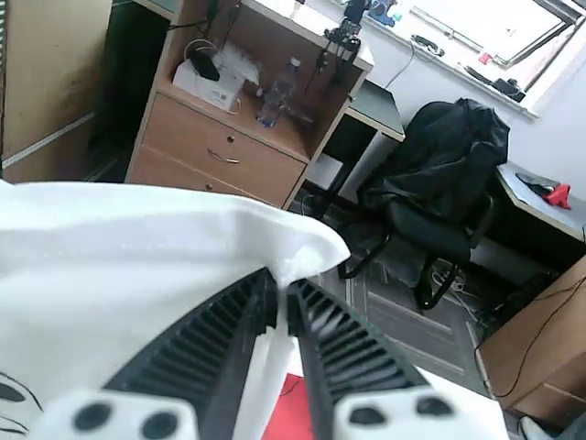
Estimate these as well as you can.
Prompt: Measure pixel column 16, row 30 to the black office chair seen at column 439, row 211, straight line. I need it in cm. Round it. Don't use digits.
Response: One hundred seventy-one centimetres.

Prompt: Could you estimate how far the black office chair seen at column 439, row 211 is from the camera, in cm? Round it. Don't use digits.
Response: One hundred ninety-six centimetres.

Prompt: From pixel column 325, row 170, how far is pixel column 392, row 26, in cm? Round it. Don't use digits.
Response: Eighty-two centimetres.

